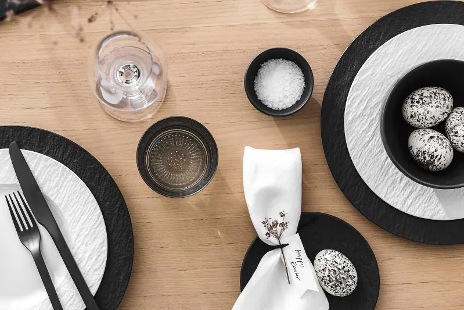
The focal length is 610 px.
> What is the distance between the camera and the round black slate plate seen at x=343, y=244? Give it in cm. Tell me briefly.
Looks like 70.6 centimeters.
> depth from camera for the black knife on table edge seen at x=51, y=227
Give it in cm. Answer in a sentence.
It's roughly 69.0 centimeters from the lens.
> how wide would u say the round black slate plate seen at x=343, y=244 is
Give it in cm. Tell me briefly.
Best guess: 15.7 centimeters.
